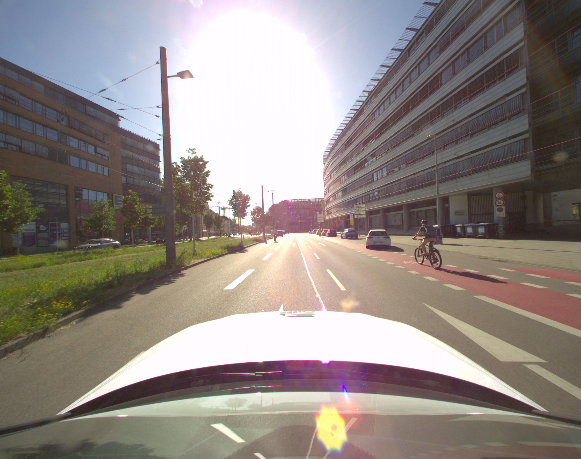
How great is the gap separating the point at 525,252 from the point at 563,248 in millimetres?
1976

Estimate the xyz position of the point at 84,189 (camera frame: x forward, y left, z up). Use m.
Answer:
(38.50, 37.26, 6.85)

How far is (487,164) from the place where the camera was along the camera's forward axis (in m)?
18.3

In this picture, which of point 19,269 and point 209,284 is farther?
point 19,269

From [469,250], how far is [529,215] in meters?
15.9

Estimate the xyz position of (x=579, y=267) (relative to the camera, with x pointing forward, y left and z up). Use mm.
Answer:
(7286, -9539, -1291)

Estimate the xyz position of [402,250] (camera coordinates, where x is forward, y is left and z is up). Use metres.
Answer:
(14.13, -6.98, -1.44)

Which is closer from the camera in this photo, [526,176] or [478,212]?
[526,176]

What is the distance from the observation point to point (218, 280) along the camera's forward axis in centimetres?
690

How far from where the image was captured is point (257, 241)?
26.7 metres

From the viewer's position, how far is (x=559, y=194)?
3092 centimetres

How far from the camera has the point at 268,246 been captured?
20.7 meters

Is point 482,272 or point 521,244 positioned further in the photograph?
point 521,244

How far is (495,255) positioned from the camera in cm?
1060

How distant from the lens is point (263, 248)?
18.4 meters

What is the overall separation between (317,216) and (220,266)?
70339 millimetres

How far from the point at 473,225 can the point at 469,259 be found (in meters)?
12.4

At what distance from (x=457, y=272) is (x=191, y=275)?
9087 mm

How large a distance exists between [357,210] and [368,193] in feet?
17.4

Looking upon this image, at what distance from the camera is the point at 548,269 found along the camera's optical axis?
7227 mm

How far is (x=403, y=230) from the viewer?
30864 millimetres

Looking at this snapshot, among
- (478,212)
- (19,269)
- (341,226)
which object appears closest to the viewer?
(19,269)

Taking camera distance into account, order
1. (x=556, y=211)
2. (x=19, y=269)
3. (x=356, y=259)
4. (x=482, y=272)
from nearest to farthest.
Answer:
(x=482, y=272) < (x=356, y=259) < (x=19, y=269) < (x=556, y=211)
